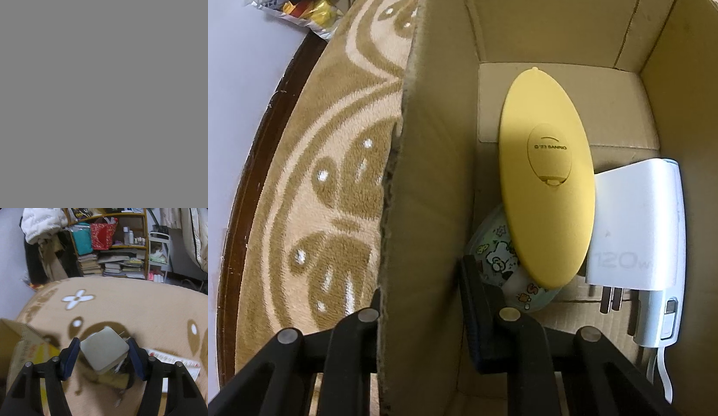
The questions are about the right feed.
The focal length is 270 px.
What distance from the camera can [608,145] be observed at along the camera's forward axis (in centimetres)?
15.5

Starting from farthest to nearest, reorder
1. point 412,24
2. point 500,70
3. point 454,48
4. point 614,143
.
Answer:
point 412,24 > point 500,70 > point 614,143 > point 454,48

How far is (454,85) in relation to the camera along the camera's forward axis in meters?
0.109

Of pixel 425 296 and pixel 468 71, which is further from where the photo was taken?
pixel 468 71

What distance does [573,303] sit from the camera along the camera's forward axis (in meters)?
0.143

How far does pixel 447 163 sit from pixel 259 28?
1.081 metres

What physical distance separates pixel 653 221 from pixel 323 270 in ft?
0.753

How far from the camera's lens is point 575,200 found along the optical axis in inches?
5.01

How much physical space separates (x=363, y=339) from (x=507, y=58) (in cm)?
19.2

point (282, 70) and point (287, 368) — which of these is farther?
point (282, 70)

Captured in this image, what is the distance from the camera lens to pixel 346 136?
8.59 inches

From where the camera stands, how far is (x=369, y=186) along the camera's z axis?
20.1 centimetres

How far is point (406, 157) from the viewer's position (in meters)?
0.065

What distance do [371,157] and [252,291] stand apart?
200 millimetres

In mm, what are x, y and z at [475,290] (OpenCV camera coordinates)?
(5, 30, 94)

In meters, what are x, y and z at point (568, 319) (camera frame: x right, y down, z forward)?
(0.064, 0.066, 0.141)

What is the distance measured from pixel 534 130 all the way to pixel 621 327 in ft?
0.427

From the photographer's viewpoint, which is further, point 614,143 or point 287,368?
point 614,143

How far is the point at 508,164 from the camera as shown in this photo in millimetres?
135

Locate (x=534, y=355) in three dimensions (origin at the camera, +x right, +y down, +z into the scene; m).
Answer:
(0.020, 0.039, 0.062)

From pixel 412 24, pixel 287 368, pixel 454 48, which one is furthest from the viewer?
pixel 412 24

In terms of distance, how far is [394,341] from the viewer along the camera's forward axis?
0.207 ft

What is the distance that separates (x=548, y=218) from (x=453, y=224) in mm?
47
